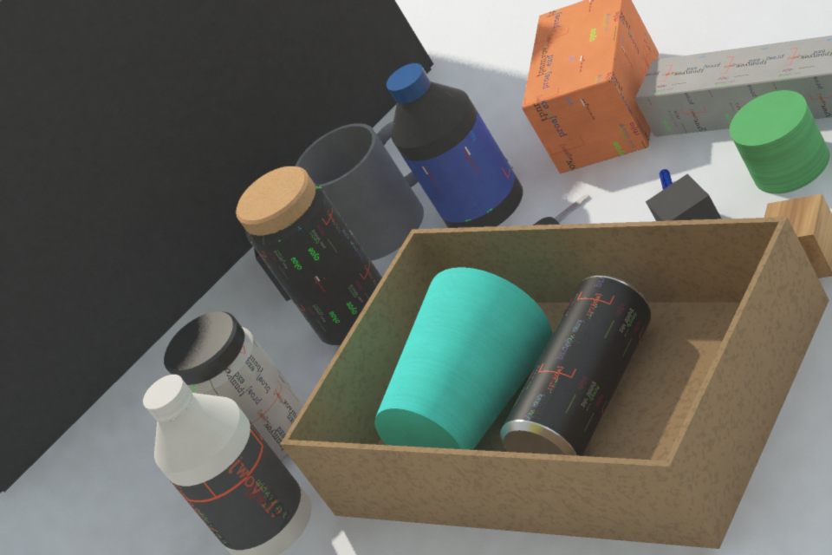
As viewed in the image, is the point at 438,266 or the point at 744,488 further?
the point at 438,266

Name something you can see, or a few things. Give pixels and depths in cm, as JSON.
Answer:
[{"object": "cup", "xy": [462, 361], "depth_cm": 128.7}, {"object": "mug", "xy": [367, 188], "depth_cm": 152.1}]

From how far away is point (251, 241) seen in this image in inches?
56.76

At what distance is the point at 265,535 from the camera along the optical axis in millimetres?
1346

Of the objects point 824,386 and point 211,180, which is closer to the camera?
point 824,386

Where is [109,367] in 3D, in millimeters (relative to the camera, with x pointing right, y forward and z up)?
(-246, 1604, -72)

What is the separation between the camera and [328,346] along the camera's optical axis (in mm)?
1505

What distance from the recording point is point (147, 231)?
5.239 feet

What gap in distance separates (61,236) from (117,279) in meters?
0.063

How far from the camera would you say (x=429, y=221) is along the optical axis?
156.1 centimetres

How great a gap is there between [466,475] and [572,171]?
357mm

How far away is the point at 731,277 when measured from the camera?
129.7 cm

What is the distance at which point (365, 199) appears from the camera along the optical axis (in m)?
1.525

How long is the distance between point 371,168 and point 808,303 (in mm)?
398

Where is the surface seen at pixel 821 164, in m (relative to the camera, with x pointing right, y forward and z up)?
(0.278, 1.370, 0.078)

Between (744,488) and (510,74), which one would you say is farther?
(510,74)

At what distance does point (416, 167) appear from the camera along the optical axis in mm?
1487

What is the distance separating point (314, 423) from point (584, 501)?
222 mm
